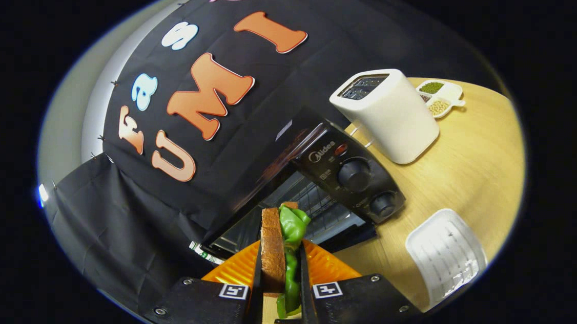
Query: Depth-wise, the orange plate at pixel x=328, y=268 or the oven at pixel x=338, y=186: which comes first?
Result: Should be the orange plate.
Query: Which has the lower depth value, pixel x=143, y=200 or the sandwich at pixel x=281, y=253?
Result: The sandwich at pixel x=281, y=253, by the look of it.
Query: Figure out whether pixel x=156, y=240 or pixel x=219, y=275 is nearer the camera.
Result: Pixel x=219, y=275, by the look of it.
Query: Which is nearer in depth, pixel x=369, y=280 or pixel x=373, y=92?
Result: That would be pixel x=369, y=280.
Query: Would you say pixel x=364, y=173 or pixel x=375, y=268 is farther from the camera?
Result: I think pixel x=375, y=268.
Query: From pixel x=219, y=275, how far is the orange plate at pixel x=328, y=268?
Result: Roughly 6.9 cm in a straight line.
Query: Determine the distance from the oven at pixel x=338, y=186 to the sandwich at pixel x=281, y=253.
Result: It's about 9.9 cm.
